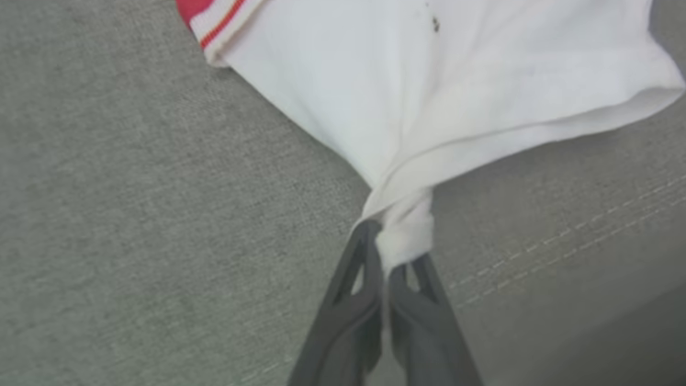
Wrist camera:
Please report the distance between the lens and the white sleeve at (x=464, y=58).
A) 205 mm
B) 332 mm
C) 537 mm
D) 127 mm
D
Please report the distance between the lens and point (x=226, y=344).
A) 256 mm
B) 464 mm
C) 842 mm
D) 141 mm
D
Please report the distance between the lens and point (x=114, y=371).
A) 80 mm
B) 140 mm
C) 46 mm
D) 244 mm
B
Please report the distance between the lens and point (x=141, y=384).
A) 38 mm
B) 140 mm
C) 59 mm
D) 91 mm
B
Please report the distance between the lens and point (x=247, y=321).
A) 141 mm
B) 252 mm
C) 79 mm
A
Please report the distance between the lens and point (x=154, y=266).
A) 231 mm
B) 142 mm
B
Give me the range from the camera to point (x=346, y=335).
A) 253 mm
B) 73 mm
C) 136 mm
B
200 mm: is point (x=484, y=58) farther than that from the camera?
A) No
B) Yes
A
